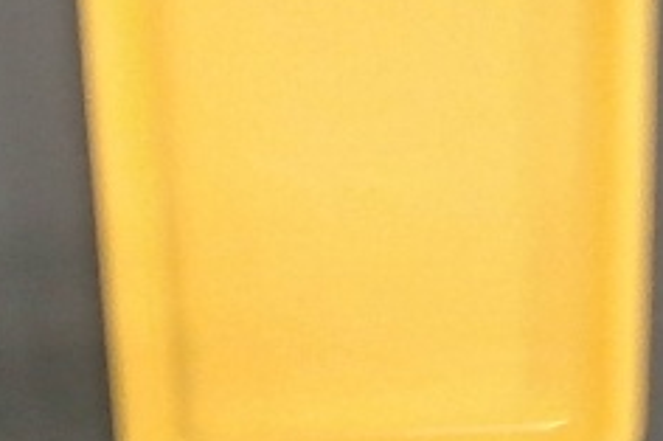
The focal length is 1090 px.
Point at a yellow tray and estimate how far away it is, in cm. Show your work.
Location: (369, 51)
Edge pixels: (98, 181), (651, 157)
Span in the image = √((651 - 98)² + (181 - 157)²) = 554 px
Physical span ≈ 27.0 cm
Distance from the camera = focal length · physical span / span in the image = 1090 · 27.0 / 554 = 53.1 cm
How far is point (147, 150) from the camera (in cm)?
55.0
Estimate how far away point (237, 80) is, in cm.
54.8
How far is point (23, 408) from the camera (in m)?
0.591
